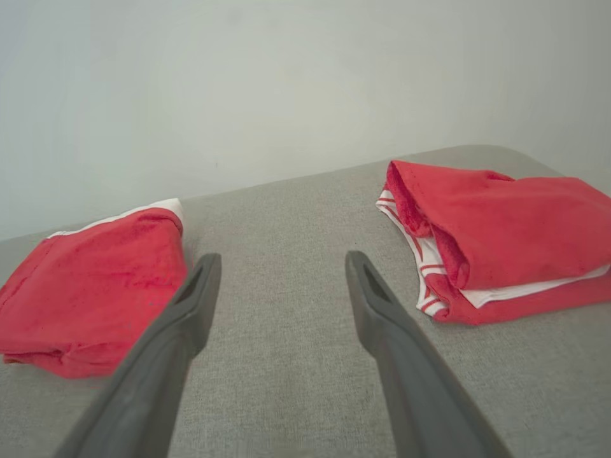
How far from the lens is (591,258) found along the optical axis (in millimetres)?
220

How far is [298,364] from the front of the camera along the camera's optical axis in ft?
0.69

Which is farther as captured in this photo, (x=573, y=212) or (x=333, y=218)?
(x=333, y=218)

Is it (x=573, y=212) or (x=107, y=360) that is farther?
(x=573, y=212)

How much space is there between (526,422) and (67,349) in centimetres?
29.0

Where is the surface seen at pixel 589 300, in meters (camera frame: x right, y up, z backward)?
(0.202, -0.051, -0.217)

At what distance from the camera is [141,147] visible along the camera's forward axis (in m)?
0.59

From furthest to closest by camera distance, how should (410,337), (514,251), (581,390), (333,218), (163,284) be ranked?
1. (333,218)
2. (163,284)
3. (514,251)
4. (581,390)
5. (410,337)

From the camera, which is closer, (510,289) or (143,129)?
(510,289)

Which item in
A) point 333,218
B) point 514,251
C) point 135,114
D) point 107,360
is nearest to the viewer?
point 107,360

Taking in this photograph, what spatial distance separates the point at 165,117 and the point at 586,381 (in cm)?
64.6

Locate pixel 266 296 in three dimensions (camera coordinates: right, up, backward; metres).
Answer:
(-0.033, -0.058, -0.266)

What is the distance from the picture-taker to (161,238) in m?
0.28

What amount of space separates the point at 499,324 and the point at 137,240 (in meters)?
0.30

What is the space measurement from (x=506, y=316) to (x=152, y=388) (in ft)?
0.76

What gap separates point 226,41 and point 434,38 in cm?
34.4

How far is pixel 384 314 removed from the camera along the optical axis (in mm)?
83

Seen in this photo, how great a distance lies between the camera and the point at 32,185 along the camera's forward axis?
60.4 cm

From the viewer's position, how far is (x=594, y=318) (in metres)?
0.21

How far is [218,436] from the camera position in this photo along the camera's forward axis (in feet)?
0.60

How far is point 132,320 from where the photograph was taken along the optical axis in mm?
226

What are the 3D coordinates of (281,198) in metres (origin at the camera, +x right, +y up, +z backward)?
(-0.032, 0.040, -0.415)

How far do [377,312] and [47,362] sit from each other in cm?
24.0
